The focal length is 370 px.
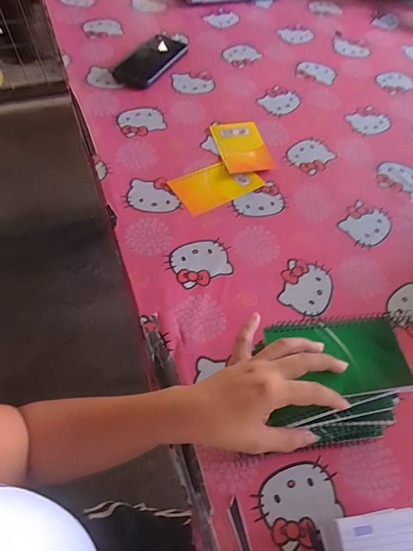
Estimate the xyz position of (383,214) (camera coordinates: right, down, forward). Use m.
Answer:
(0.271, -0.086, 0.565)

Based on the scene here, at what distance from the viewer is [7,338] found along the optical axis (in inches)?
64.60

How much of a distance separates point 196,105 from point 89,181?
0.941m

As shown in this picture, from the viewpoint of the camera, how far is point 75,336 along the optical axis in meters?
1.621

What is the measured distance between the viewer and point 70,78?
776mm

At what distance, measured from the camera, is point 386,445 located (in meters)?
0.352

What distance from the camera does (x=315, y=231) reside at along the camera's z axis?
1.793 feet

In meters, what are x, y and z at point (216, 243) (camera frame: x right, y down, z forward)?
(0.016, -0.037, 0.528)

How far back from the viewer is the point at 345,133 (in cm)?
69.1

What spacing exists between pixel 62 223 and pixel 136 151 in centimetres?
125.2

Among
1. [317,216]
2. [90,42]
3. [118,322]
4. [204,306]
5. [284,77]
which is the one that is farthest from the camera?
[118,322]

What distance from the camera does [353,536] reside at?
0.268 meters

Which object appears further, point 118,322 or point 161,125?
point 118,322

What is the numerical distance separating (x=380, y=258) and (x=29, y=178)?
1.457 metres

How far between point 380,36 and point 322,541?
103.1 cm

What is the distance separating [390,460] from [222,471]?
180mm

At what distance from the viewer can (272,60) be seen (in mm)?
825

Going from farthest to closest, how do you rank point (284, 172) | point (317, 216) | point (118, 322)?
point (118, 322) → point (284, 172) → point (317, 216)

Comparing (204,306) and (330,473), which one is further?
(204,306)

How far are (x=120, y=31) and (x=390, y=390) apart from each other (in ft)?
2.904

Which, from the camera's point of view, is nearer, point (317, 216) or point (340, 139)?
point (317, 216)

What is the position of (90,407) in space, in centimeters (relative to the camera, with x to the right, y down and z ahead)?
(-10.7, 12.7, 33.5)

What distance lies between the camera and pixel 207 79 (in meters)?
0.788
